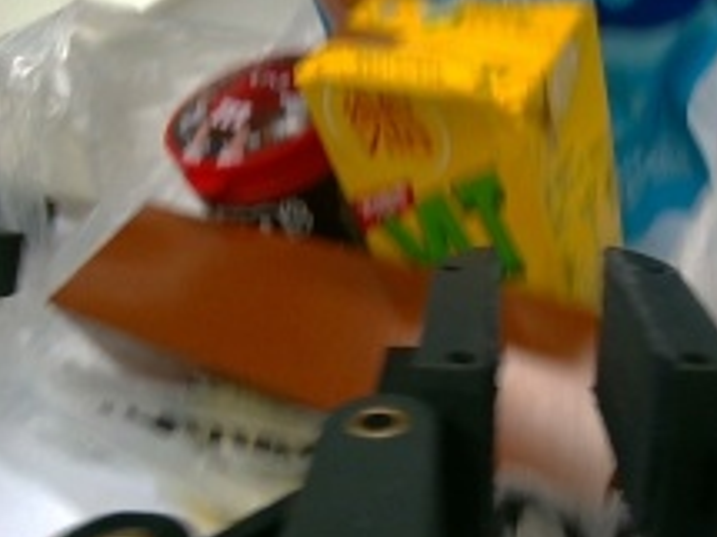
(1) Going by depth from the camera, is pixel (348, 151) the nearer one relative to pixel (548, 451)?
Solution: No.
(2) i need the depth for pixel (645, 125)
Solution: Approximately 21.0 centimeters.
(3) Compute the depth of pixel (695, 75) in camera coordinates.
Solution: Approximately 20.2 centimeters.
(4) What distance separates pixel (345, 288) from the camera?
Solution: Approximately 19.9 centimeters.
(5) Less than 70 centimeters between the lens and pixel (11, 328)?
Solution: Yes.
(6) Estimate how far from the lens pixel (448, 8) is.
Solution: Approximately 17.8 centimeters.
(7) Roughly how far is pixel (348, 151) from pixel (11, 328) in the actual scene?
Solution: Approximately 18.6 centimeters.
